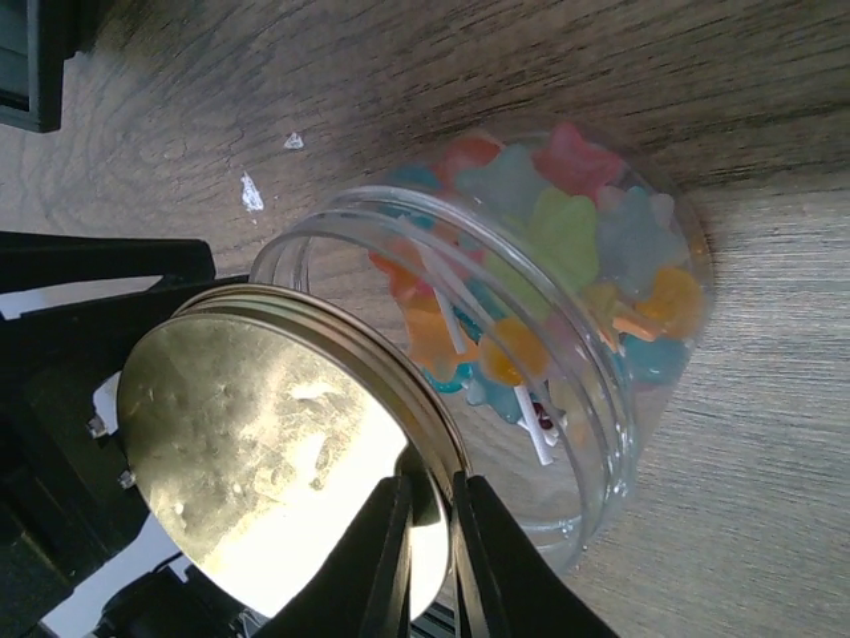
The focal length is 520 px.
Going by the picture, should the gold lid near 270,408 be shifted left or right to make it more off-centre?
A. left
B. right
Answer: A.
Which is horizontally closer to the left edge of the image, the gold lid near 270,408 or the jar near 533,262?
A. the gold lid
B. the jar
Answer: A.
